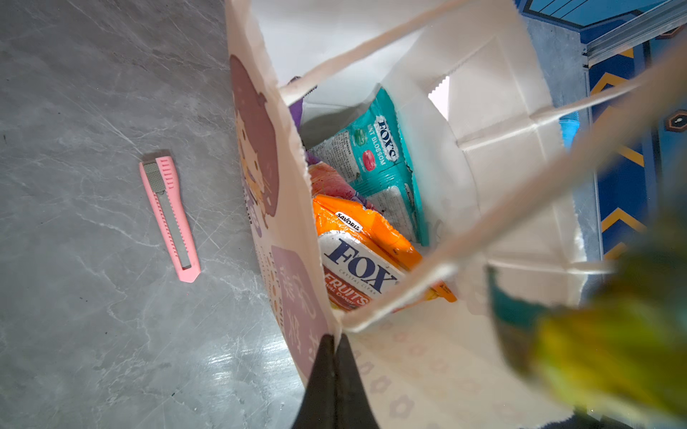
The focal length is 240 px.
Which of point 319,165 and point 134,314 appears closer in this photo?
point 319,165

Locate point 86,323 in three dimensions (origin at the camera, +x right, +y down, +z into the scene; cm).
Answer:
(-27.4, 11.6, 26.5)

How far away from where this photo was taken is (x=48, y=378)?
254mm

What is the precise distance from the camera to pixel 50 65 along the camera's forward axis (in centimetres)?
26.2

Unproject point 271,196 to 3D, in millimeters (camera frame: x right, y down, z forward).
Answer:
(-29, -6, 109)

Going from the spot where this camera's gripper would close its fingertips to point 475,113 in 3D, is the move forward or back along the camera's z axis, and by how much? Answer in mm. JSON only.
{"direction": "forward", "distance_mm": 47}

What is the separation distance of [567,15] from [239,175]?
77.2 cm

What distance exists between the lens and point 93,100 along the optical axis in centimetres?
27.4

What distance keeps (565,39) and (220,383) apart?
948mm

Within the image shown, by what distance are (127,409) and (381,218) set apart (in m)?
0.356

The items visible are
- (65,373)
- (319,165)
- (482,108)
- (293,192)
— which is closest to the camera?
(293,192)

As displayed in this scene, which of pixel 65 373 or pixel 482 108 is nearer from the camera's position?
pixel 482 108

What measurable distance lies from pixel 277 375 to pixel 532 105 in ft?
1.241

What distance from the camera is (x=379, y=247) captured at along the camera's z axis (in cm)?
17.8

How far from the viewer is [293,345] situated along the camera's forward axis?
0.454 ft

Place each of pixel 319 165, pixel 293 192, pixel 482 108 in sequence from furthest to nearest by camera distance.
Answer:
pixel 319 165 → pixel 482 108 → pixel 293 192

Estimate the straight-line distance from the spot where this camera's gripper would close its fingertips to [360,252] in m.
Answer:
0.088

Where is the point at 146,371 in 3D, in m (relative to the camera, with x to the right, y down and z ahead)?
(-0.220, 0.176, 0.282)

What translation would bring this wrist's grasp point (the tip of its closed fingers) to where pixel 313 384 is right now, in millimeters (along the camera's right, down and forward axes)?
(-5, -4, -25)

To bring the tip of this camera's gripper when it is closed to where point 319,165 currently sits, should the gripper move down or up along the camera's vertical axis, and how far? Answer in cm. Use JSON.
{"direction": "up", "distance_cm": 8.5}

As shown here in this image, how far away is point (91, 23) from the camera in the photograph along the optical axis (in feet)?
0.903

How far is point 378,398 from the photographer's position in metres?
0.137

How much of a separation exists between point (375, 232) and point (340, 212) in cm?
3.0

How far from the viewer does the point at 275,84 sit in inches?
3.10

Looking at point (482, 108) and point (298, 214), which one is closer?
point (298, 214)

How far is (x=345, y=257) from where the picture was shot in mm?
178

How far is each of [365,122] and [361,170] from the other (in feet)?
0.139
